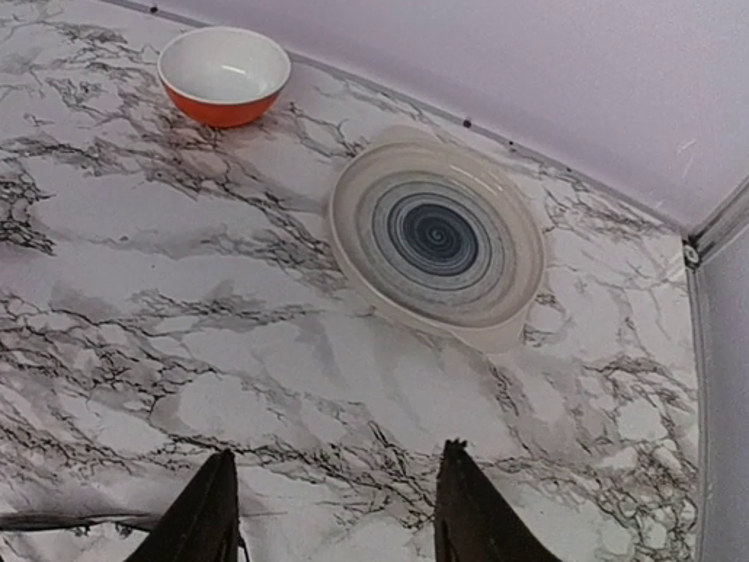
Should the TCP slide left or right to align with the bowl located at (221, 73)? Left
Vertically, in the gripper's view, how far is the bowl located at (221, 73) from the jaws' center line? Up by 1.5 centimetres
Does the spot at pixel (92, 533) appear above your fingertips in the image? No
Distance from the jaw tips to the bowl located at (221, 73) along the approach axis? About 40.9 centimetres
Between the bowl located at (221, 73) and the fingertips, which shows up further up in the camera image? The bowl located at (221, 73)
